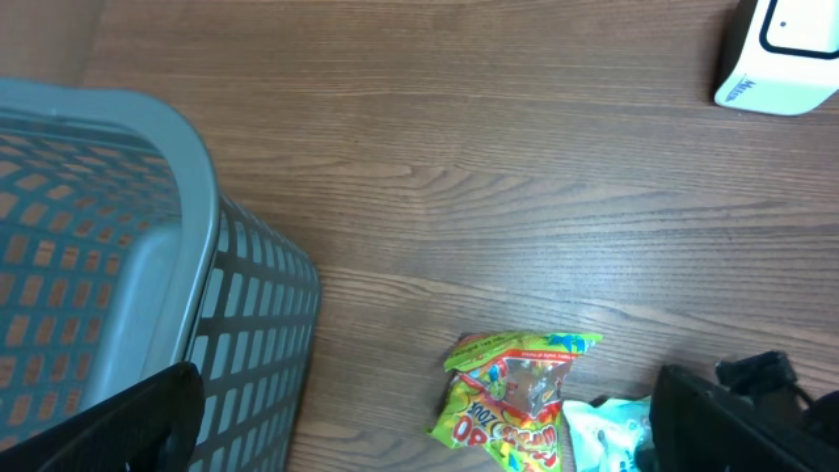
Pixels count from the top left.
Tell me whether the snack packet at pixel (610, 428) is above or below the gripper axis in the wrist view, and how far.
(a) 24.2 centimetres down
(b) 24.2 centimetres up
(a) 24.2 centimetres down
